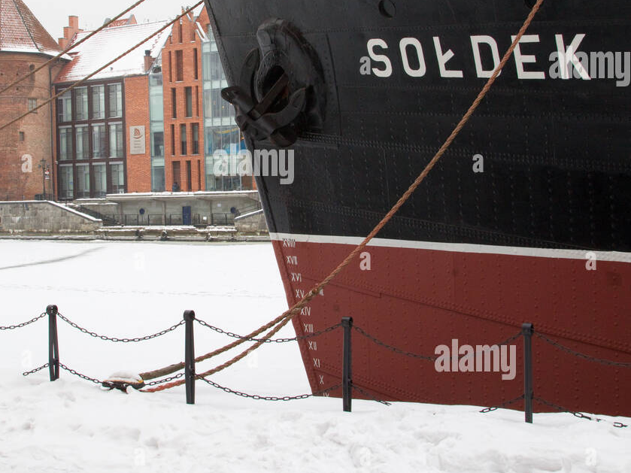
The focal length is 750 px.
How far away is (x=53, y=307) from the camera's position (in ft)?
23.6

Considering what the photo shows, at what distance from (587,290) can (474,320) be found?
2.78ft

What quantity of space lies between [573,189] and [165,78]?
39567mm

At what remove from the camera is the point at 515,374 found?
573cm

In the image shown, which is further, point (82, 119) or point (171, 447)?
point (82, 119)

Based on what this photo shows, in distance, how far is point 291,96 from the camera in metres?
6.27

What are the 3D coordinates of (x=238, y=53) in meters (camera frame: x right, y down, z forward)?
(-0.72, -1.70, 6.88)

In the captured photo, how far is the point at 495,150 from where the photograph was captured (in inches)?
218

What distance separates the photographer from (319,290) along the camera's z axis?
5.39 metres

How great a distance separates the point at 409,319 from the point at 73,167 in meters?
44.0

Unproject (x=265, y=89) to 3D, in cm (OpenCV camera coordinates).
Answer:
(-43, -128, 650)

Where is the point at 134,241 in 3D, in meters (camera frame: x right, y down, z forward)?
(-8.74, 0.23, 35.74)

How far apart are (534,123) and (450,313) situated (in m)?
1.58

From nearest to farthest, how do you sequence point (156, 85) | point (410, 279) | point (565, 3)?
point (565, 3) → point (410, 279) → point (156, 85)

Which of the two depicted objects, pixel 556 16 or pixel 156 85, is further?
pixel 156 85

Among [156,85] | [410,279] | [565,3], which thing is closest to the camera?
[565,3]

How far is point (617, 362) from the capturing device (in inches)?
211

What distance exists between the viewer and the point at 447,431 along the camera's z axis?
508cm

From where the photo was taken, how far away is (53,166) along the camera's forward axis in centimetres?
4713

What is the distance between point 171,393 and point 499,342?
295 cm

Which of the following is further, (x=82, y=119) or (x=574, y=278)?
(x=82, y=119)

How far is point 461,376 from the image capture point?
19.5 ft

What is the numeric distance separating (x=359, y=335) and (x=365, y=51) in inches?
94.8
